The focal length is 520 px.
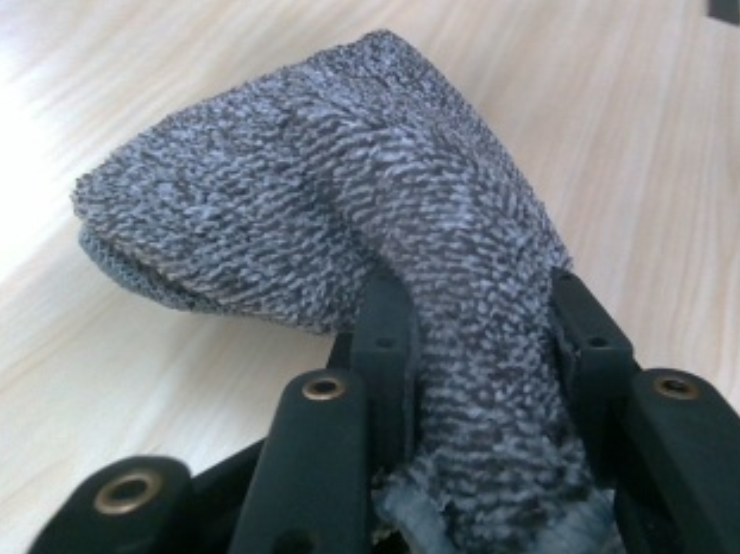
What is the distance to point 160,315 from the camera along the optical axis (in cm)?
17.0

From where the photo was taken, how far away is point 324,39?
0.815 feet

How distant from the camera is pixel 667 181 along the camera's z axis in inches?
8.55

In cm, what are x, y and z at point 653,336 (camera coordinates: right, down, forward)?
(10.3, 2.2, 17.7)

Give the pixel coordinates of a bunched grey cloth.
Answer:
[393, 227]

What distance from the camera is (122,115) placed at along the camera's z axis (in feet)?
0.693

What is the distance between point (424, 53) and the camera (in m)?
0.249

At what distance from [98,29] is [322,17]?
99mm

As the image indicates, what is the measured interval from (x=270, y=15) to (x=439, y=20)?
3.35 inches

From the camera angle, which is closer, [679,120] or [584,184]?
[584,184]

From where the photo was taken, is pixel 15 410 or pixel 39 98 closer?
pixel 15 410

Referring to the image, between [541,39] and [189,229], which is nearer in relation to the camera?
[189,229]

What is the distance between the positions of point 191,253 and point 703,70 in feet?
0.962

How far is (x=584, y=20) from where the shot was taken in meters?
0.276

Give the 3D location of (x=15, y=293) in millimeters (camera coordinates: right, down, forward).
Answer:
(-108, 5, 170)

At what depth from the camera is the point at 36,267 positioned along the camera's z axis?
0.175 meters

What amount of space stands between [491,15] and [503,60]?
1.49 inches

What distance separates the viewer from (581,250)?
19.4cm
